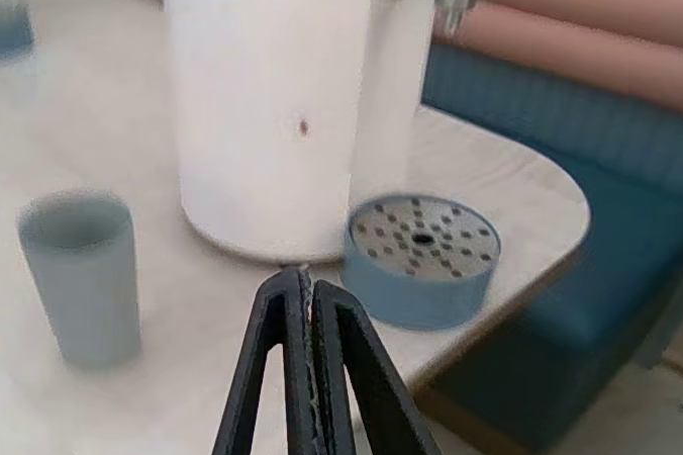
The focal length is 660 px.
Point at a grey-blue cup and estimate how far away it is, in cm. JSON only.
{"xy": [81, 276], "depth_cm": 43.5}
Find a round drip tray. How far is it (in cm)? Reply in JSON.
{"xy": [423, 259], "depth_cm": 52.9}
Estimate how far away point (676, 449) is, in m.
1.359
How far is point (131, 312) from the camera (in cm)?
48.3
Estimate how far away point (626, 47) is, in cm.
120.1
